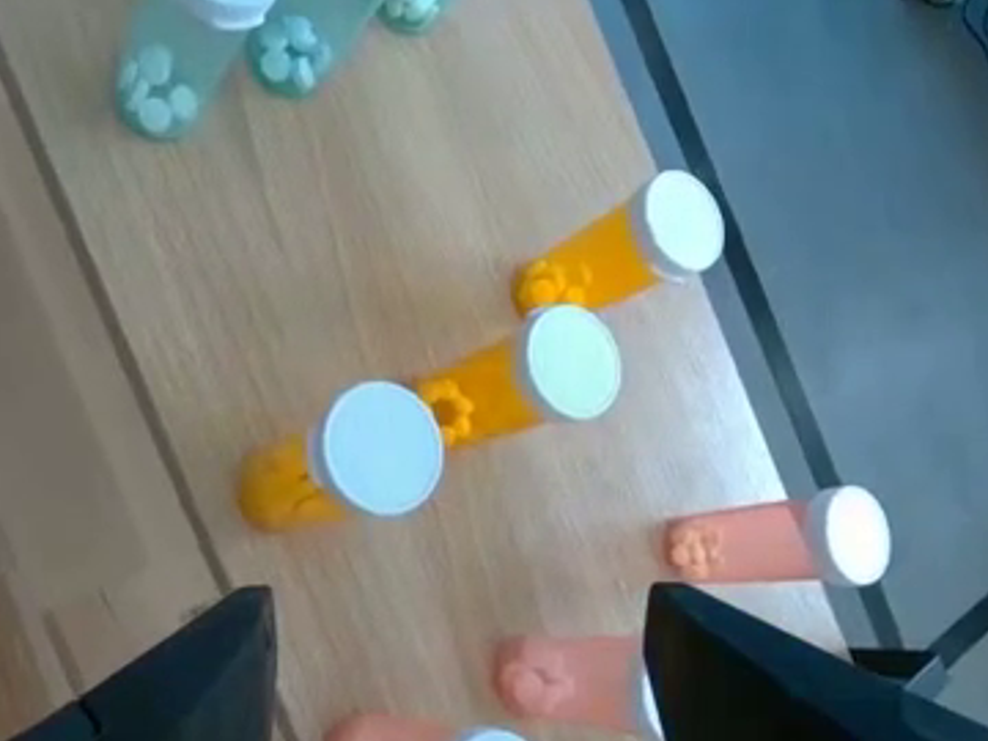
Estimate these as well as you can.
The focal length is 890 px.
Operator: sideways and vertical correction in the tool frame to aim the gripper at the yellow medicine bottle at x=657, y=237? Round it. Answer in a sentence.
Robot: The sideways and vertical offset from the gripper's axis to the yellow medicine bottle at x=657, y=237 is 6 centimetres right and 3 centimetres up.
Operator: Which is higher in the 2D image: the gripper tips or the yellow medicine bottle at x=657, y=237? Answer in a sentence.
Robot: The yellow medicine bottle at x=657, y=237 is higher in the 2D image.
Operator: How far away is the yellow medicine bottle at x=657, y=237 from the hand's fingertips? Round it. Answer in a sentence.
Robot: Measured from the fingertips, the yellow medicine bottle at x=657, y=237 is 15 centimetres away.
